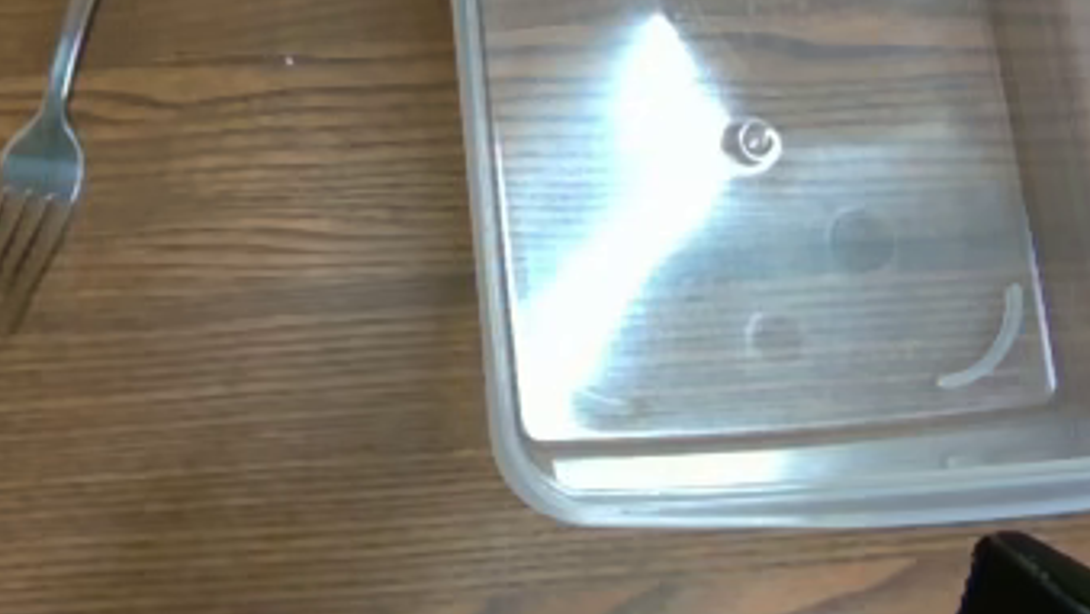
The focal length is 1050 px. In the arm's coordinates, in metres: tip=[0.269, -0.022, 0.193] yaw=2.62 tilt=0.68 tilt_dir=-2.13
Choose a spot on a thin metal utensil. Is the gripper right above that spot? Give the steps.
Thin metal utensil: pixel (14, 252)
Where the gripper would land: (427, 479)
Error right in the image ≈ -0.121 m
Error up in the image ≈ 0.062 m
Image right, in the arm's axes = (cos(yaw), sin(yaw)) = (cos(2.62), sin(2.62)) = (-0.867, 0.498)
Image up, in the arm's axes = (-sin(yaw), cos(yaw)) = (-0.498, -0.867)
Move = error right × image right + error up × image up = -0.121 × (-0.867, 0.498) + 0.062 × (-0.498, -0.867) = (0.074, -0.114) m
New position = tip + move = (0.269, -0.022) + (0.074, -0.114) = (0.343, -0.136) m
Length of the move = √(0.074² + (-0.114)²) = 0.136 m
Lined up (within 0.02 m)? 0.136 ≥ 0.02, so no
